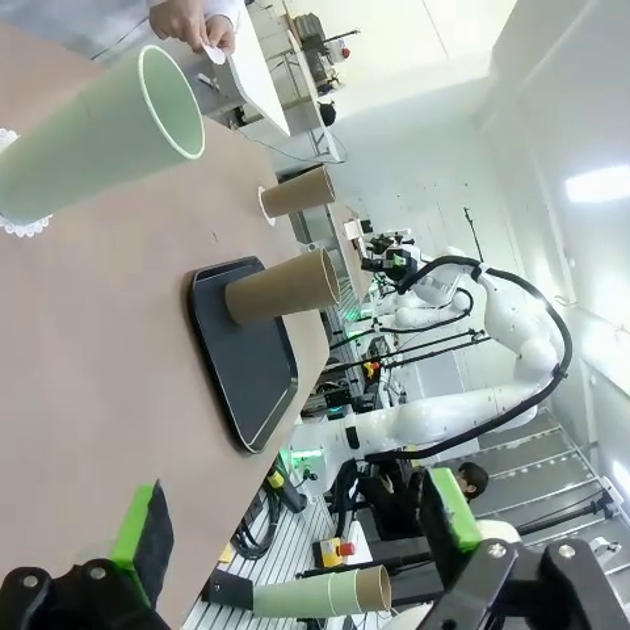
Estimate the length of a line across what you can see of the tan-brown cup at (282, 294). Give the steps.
Real span ≈ 6.9 cm
Endpoints: (273, 267), (288, 313)
Apparent span = √((288 - 273)² + (313 - 267)²) = 48 px
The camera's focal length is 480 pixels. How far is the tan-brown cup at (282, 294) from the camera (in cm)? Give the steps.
Distance = focal length · real span / apparent span = 480 · 6.9 / 48 = 69.0 cm
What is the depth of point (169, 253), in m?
0.59
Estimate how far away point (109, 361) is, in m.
0.41
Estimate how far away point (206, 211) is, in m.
0.76
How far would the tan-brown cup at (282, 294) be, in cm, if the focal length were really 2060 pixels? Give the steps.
Distance = focal length · real span / apparent span = 2060 · 6.9 / 48 = 296.1 cm
